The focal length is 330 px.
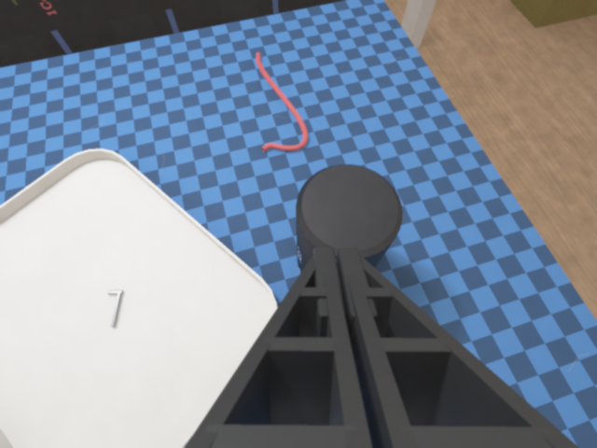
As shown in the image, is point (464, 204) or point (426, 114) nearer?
point (464, 204)

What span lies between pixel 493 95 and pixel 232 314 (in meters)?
1.648

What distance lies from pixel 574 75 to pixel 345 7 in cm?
164.0

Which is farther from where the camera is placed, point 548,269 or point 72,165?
point 72,165

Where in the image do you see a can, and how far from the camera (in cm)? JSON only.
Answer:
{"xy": [347, 213], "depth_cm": 22.5}

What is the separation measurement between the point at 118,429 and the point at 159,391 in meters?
0.039

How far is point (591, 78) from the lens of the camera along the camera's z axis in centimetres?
153.3

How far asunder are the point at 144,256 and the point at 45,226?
0.112m

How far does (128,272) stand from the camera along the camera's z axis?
0.319m

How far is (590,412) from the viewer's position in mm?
271

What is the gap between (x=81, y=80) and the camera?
432 millimetres

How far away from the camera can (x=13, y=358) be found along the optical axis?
287 mm

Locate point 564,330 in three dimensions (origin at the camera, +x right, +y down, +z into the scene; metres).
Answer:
(0.238, 0.095, 0.298)

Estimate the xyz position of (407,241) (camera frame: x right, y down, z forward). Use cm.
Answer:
(10.9, 1.7, 33.5)

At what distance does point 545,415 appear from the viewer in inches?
10.63

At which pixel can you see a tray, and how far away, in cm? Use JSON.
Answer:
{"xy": [157, 329], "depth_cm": 29.7}

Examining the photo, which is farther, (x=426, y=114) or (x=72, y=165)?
(x=426, y=114)

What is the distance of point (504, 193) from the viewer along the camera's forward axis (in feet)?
1.175

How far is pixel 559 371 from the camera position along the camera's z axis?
28.4 cm

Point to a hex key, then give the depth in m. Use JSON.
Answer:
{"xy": [117, 305], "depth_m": 0.302}
